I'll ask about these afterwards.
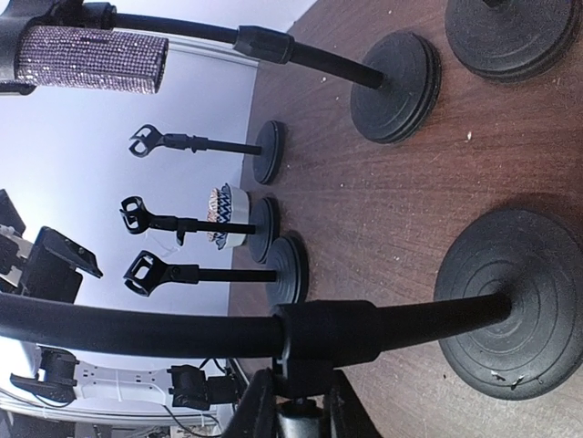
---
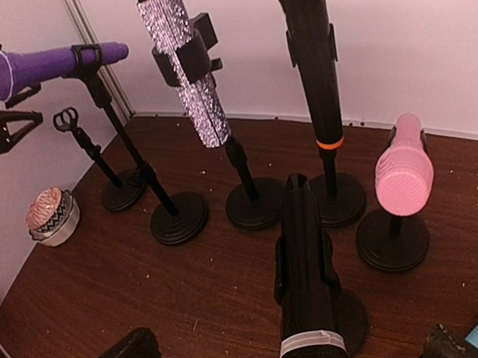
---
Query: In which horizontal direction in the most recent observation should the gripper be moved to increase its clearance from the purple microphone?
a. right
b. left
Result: a
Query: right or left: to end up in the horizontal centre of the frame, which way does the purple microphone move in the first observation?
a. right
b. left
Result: a
